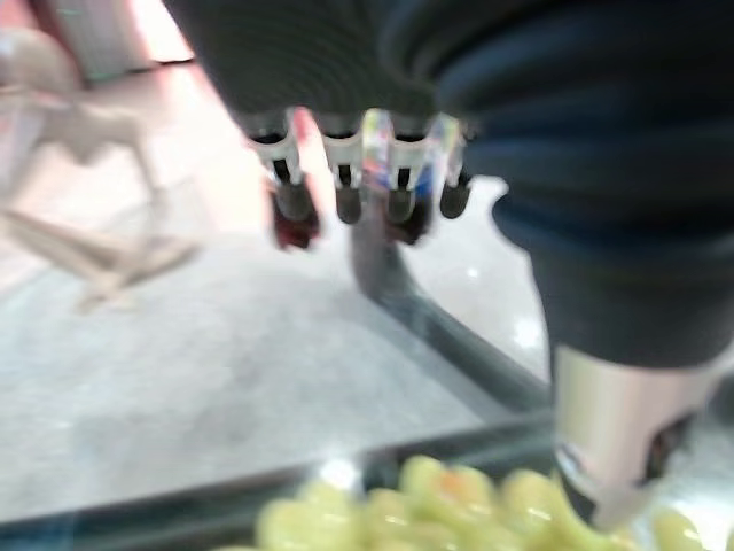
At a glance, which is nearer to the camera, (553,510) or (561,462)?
(561,462)

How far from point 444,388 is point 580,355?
202mm

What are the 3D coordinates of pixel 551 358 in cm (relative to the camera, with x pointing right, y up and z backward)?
(3.5, -1.2, -6.9)

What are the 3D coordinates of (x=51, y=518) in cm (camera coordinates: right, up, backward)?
(-18.3, -12.6, -19.5)

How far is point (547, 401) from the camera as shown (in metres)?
0.241

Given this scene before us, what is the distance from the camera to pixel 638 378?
5.5 centimetres

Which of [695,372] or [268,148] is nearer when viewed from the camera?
[695,372]

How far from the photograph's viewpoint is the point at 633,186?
4.4 centimetres

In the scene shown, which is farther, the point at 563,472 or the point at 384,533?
the point at 384,533

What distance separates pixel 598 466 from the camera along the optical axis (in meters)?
0.069

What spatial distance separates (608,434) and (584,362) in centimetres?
1.6

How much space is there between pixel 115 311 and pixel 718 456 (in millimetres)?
458

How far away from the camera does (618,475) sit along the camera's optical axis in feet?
0.220

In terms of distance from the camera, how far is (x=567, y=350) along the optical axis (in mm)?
63

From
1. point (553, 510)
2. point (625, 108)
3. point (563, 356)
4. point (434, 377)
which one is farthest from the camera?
point (434, 377)

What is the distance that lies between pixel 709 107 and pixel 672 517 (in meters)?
0.174

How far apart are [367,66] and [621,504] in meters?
0.103

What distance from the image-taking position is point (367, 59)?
0.231 ft

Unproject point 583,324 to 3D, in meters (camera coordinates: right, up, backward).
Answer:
(0.034, -0.005, -0.056)

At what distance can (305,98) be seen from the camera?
0.267 feet

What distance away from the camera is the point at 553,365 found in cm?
6.9

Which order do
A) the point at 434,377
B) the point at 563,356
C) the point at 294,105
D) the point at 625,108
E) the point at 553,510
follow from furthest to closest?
the point at 434,377, the point at 553,510, the point at 294,105, the point at 563,356, the point at 625,108
